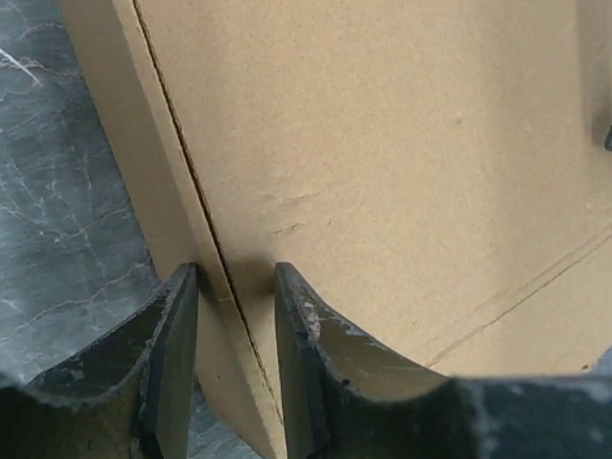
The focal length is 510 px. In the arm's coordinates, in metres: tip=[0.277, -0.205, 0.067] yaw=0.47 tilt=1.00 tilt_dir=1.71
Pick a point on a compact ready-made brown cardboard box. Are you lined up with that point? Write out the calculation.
Compact ready-made brown cardboard box: pixel (367, 92)
Where the gripper would land if lowered straight down: (229, 275)
Offset right in the picture ≈ 0.046 m
Offset up in the picture ≈ 0.057 m
Picture right, in the arm's axes = (cos(yaw), sin(yaw)) = (cos(0.47), sin(0.47)) = (0.892, 0.453)
Picture up, in the arm's axes = (-sin(yaw), cos(yaw)) = (-0.453, 0.892)
Move = offset right × picture right + offset up × picture up = 0.046 × (0.892, 0.453) + 0.057 × (-0.453, 0.892) = (0.015, 0.072) m
New position = tip + move = (0.277, -0.205) + (0.015, 0.072) = (0.292, -0.133) m
Length of the move = √(0.015² + 0.072²) = 0.074 m
Lined up (within 0.02 m)? 0.074 ≥ 0.02, so no
